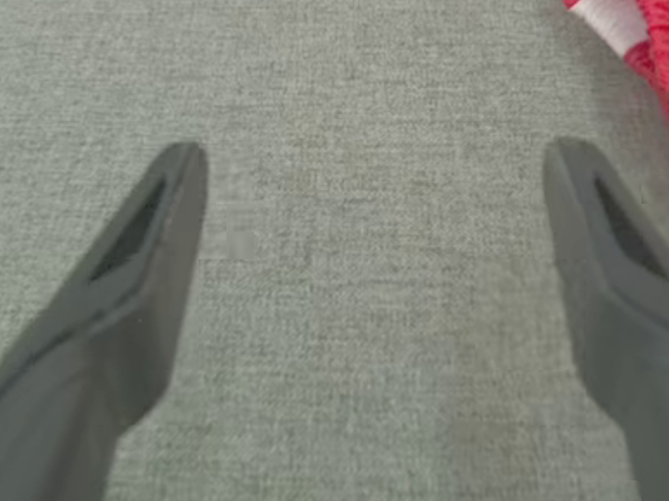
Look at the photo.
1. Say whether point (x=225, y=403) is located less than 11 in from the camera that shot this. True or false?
True
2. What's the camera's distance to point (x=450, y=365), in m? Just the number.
0.167
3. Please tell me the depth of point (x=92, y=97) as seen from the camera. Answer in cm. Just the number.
21.0
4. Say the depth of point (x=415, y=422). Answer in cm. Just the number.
16.1
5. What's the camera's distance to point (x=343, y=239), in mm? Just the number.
183
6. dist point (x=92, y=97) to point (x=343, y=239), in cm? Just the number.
7.8
